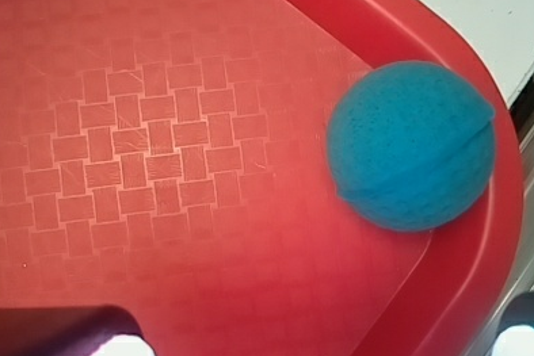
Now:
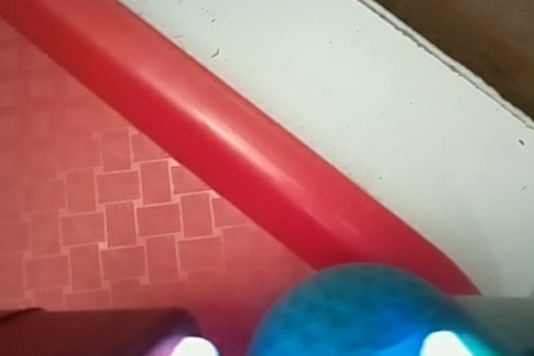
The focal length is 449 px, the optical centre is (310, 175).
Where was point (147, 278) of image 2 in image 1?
[227, 58]
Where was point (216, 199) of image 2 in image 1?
[278, 3]
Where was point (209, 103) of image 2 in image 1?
out of view
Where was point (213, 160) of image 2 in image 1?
out of view
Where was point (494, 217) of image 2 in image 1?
[486, 32]
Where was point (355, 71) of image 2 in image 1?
out of view
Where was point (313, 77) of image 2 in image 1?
out of view
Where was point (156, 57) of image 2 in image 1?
out of view
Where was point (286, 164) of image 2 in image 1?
out of view
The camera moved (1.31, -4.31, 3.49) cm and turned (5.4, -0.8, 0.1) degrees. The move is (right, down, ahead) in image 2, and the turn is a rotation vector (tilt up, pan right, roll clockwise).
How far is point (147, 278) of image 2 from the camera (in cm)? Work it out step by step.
In image 1: (227, 58)
Lens distortion: small
With the camera's turn undone = (227, 58) rotated by (-5.4, 0.8, -0.1) degrees = (235, 103)
Shift in y = 103 - 278 = -175 px
Pixels from centre = 103 - 175 = -72 px
Depth = (focal length * move down - pixels from centre * move ahead) / shift = (449 * (-4.31) - (-72) * 3.49) / (-175) = (-1935.19 - (-251.28)) / (-175) = -1683.91 / (-175) = 9.6 cm
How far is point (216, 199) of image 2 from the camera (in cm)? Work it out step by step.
In image 1: (278, 3)
Lens distortion: small
With the camera's turn undone = (278, 3) rotated by (-5.4, 0.8, -0.1) degrees = (285, 50)
Shift in y = 50 - 199 = -149 px
Pixels from centre = 50 - 175 = -125 px
Depth = (focal length * move down - pixels from centre * move ahead) / shift = (449 * (-4.31) - (-125) * 3.49) / (-149) = (-1935.19 - (-436.25)) / (-149) = -1498.94 / (-149) = 10.1 cm
